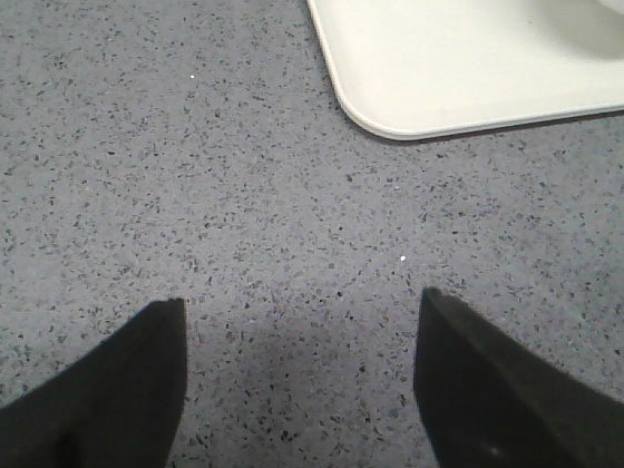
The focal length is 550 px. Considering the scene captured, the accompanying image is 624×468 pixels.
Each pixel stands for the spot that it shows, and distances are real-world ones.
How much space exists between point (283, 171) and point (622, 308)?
16.8 cm

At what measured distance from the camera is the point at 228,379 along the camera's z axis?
0.223 meters

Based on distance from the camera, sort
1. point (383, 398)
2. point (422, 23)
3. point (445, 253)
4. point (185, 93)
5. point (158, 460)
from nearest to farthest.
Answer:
point (158, 460)
point (383, 398)
point (445, 253)
point (185, 93)
point (422, 23)

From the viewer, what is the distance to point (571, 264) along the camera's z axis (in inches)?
10.37

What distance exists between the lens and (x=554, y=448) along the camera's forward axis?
63 millimetres

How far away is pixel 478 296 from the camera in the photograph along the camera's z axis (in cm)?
25.1

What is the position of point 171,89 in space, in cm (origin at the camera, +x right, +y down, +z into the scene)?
(-7.2, -7.4, 27.9)

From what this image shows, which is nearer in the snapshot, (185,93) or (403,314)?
(403,314)

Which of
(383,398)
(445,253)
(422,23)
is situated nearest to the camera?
(383,398)

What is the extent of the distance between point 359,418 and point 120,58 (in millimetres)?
212

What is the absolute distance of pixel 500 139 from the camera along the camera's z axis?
289 millimetres

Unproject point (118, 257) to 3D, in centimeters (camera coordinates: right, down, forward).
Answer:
(-8.4, 1.0, 23.9)

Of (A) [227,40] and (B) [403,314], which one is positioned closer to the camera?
(B) [403,314]

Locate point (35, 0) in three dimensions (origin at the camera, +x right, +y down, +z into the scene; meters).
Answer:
(-0.150, -0.126, 0.293)

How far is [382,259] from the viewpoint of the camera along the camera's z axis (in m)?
0.254

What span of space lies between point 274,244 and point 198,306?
0.044 meters

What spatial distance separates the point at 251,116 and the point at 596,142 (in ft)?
0.602

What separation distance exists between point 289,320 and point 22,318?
0.108 metres

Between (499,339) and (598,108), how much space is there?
248 millimetres

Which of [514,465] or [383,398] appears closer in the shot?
[514,465]

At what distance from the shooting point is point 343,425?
8.72 inches

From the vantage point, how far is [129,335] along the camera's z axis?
3.67 inches

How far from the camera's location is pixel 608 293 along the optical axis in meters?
0.259
